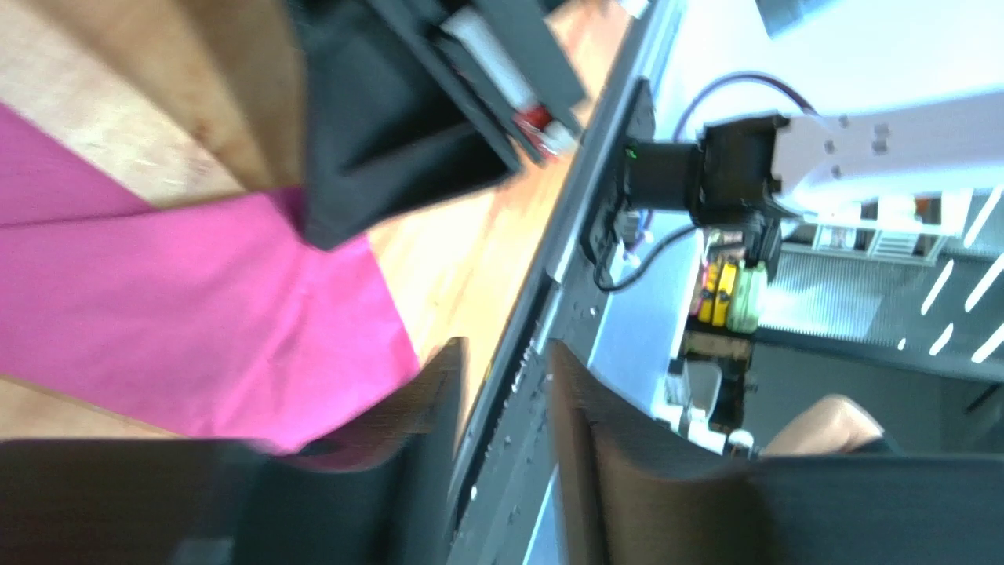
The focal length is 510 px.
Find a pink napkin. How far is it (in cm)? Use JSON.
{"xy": [217, 330], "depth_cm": 15.6}
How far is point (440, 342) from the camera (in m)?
0.264
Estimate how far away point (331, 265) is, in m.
0.192
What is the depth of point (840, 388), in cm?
377.2
